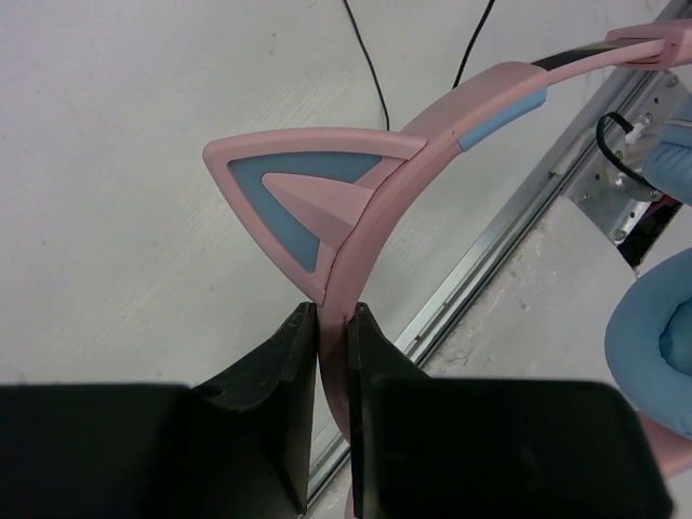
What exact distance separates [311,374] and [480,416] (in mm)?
89

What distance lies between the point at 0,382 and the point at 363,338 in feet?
1.227

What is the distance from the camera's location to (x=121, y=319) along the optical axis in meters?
0.356

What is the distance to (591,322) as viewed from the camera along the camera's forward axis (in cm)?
45.5

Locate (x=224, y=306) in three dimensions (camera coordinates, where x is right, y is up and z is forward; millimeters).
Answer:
(-111, -37, 375)

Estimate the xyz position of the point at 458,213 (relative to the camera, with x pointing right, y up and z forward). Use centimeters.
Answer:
(11.1, 5.2, 42.7)

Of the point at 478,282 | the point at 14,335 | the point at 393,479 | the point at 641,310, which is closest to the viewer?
the point at 393,479

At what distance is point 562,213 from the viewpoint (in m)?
0.446

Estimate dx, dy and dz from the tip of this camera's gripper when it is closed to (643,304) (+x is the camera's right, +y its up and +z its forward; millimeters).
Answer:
(127, 0, 22)

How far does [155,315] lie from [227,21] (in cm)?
26.9

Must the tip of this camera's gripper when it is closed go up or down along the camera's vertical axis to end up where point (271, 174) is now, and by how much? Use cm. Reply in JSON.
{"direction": "up", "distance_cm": 3.8}

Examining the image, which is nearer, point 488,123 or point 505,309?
point 488,123

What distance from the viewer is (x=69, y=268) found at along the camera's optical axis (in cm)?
34.7

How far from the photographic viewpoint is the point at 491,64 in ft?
1.433

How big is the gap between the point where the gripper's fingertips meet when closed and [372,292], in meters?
0.258

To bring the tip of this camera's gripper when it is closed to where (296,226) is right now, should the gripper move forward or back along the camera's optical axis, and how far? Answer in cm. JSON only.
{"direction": "back", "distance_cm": 4.0}

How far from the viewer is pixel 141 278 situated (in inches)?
14.18

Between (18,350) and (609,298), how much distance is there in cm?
56.8

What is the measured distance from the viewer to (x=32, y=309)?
34.1 centimetres

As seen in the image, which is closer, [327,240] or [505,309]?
[327,240]

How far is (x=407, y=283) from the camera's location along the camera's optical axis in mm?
414

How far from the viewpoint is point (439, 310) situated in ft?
1.380

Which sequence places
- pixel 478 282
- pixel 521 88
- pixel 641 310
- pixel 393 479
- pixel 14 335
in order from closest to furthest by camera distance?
1. pixel 393 479
2. pixel 521 88
3. pixel 641 310
4. pixel 14 335
5. pixel 478 282

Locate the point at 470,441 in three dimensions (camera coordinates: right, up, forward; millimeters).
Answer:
(9, -13, 31)

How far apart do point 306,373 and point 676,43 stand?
127 millimetres

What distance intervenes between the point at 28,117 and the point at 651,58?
1.370ft

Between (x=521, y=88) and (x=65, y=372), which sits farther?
(x=65, y=372)
